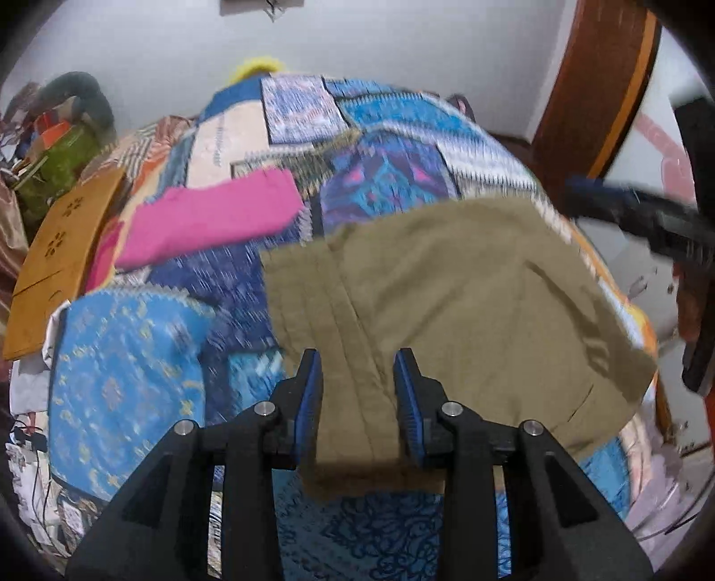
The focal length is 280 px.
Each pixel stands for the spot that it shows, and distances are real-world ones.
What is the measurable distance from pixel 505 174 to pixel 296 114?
44.6 cm

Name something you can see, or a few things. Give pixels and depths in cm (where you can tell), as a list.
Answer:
- blue patchwork bedspread (380,148): 35.0 cm
- tan cardboard sheet (58,250)
- folded pink garment (210,219): 29.3 cm

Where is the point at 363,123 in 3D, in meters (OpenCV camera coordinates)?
(0.011, -0.333, 0.484)

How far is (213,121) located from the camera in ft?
1.58

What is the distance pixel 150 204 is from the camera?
32.5cm

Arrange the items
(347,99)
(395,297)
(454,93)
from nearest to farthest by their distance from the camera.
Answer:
(395,297) → (347,99) → (454,93)

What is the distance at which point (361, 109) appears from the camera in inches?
20.53

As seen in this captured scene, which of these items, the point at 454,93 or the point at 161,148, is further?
the point at 454,93

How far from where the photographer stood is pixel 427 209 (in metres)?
0.27

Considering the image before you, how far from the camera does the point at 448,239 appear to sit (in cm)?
23.8

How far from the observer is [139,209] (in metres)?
0.33

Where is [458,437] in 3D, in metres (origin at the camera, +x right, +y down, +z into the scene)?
(0.028, 0.042, 0.065)

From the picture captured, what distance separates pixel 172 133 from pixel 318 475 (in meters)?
1.00

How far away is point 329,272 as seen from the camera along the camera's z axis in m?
0.19

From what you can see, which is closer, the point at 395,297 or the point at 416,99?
the point at 395,297

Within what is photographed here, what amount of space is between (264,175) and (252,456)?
39.4 centimetres

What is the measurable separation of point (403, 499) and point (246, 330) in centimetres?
16.0

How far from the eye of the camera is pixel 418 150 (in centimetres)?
37.0
